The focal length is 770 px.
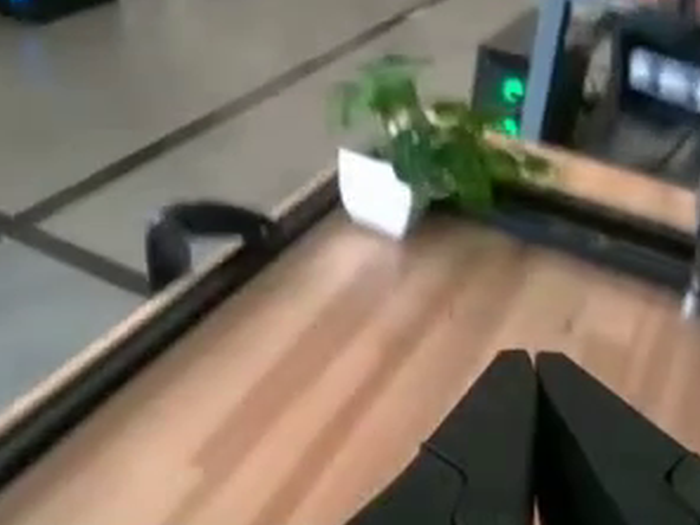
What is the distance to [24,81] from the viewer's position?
2.791m

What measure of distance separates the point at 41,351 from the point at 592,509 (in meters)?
1.778

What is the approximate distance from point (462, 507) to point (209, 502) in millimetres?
400

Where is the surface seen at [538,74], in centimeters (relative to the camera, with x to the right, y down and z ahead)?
(42.1, -42.1, 166.7)

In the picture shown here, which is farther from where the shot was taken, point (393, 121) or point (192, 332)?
point (393, 121)

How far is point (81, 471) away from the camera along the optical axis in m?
0.454

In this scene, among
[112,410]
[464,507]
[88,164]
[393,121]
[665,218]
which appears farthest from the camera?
[88,164]

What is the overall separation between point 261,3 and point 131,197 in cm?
169.5

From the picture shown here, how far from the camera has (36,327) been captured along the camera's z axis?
1780 mm

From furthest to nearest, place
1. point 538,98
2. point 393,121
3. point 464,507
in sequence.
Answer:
1. point 538,98
2. point 393,121
3. point 464,507

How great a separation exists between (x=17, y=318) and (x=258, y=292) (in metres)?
1.377

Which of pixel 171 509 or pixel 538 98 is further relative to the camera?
pixel 538 98

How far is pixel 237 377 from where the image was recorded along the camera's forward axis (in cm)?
51.7

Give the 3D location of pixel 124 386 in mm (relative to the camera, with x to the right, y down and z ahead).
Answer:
(-138, 78, 507)

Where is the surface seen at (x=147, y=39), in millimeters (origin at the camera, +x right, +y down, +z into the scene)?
(-773, -876, 3150)

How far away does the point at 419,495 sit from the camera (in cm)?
6.5

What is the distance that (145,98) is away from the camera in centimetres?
271.5

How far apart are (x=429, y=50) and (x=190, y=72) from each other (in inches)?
38.01

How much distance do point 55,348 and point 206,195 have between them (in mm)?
666

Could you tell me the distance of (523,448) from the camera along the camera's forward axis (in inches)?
2.87

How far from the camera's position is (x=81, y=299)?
6.088 ft

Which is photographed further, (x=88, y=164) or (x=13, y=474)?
(x=88, y=164)

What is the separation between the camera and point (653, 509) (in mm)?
60
